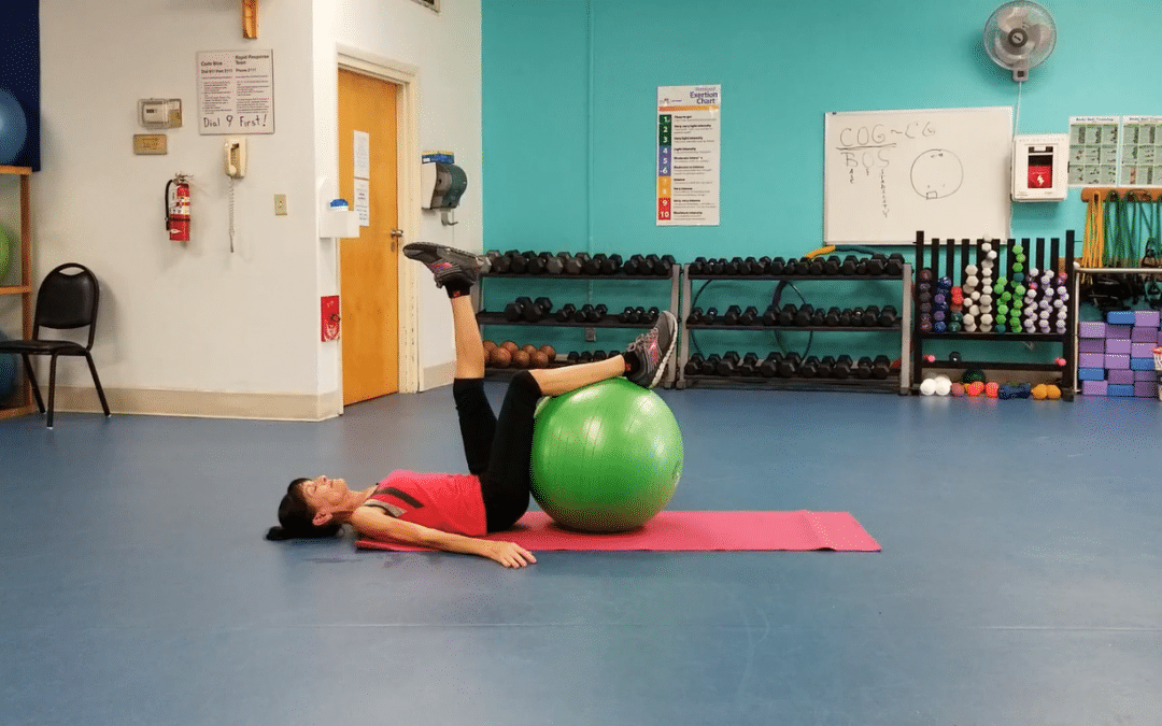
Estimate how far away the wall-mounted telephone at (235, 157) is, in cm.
632.4
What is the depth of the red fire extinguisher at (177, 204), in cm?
639.5
